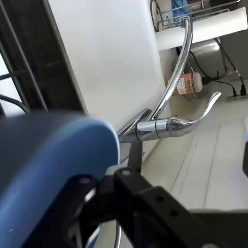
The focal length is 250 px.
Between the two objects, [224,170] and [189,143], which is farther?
[189,143]

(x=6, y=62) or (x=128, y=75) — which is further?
(x=128, y=75)

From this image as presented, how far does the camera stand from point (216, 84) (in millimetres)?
1230

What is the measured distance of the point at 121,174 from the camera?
120 millimetres

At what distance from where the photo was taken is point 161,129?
535 mm

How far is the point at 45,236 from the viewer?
85mm

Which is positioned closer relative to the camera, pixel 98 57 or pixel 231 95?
pixel 98 57

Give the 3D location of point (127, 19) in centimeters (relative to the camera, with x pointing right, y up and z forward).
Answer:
(1.2, 31.9, 77.5)

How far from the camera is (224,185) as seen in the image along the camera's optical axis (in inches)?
20.89

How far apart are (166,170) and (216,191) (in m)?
0.168

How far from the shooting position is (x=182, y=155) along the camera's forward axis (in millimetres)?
717

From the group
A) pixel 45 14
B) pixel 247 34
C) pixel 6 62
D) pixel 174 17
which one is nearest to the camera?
pixel 45 14

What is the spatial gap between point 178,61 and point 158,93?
251mm

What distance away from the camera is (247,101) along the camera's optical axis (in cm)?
104.0

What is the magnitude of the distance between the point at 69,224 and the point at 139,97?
0.730m

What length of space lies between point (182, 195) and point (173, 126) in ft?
0.512

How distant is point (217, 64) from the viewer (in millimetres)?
1105

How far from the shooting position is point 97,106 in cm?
74.6

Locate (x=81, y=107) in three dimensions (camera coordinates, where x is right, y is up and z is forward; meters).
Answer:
(-0.035, 0.013, 0.214)

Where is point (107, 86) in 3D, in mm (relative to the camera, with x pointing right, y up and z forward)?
(-52, 122, 836)

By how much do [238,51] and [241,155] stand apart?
54.29 inches

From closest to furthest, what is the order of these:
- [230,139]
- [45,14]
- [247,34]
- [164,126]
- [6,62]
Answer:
[45,14] < [6,62] < [164,126] < [230,139] < [247,34]

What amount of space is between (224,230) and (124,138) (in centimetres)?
43.9
